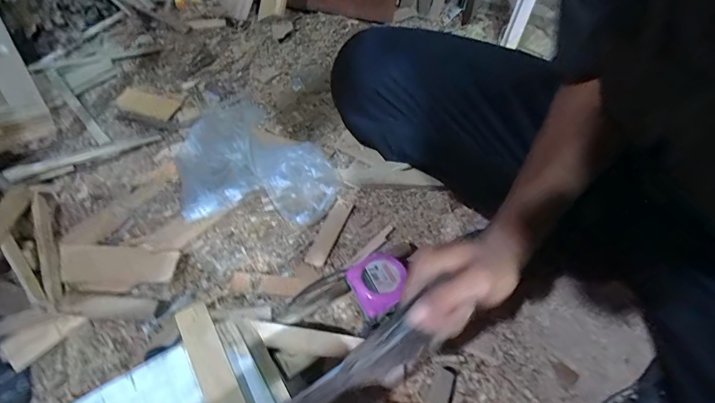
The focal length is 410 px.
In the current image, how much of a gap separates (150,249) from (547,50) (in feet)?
3.276

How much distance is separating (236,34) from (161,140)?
1.451 ft

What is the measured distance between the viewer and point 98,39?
3.761ft

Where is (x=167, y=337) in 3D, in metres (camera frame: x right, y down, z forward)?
(-0.253, 0.181, 0.547)

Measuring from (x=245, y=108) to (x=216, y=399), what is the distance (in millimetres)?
693

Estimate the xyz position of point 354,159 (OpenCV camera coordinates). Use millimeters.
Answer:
(-6, -80, 782)

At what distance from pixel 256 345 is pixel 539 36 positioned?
3.391 ft

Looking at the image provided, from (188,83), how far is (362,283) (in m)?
0.685

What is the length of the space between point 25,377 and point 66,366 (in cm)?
4.2

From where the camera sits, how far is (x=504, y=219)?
34.6 centimetres

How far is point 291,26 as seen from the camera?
3.653 feet

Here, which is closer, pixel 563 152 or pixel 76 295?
pixel 563 152

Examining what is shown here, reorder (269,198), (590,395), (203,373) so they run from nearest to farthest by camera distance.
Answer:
(203,373)
(590,395)
(269,198)

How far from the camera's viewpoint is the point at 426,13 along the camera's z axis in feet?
3.875

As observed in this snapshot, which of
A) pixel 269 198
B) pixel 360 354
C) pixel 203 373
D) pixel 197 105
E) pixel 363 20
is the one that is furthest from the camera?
pixel 363 20

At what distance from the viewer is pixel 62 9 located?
112.0 cm

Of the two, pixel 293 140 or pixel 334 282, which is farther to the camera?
pixel 293 140

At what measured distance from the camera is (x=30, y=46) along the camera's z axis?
3.421 ft

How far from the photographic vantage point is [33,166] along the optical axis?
0.731m

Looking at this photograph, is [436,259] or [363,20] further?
[363,20]

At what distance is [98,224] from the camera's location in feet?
2.217

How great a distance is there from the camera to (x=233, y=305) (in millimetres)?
590

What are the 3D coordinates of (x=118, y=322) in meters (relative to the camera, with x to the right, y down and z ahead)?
(-0.328, 0.166, 0.564)
